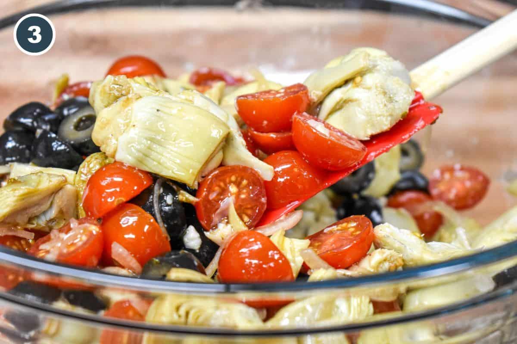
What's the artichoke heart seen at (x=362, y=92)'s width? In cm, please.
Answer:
4 centimeters.
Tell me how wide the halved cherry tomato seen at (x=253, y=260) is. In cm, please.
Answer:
2 centimeters.
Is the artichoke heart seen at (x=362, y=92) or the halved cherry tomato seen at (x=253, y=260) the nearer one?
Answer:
The halved cherry tomato.
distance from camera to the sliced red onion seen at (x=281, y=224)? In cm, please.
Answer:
30 centimeters.
